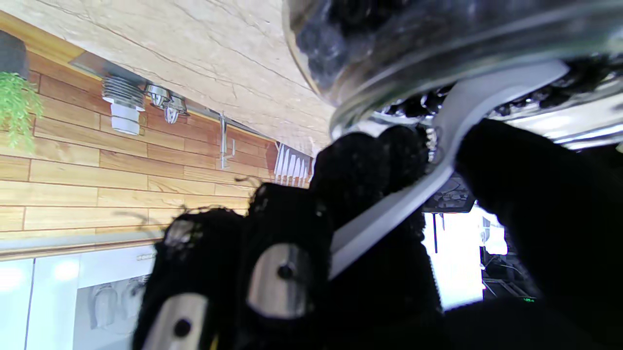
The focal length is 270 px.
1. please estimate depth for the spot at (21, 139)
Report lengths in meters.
0.31 m.
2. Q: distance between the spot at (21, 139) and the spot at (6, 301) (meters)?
0.18 m.
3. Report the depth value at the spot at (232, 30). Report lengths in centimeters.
22 cm.
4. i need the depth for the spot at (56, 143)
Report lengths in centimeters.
34 cm.
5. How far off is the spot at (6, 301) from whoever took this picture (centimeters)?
28 cm.
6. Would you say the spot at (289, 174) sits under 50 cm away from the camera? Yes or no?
No.
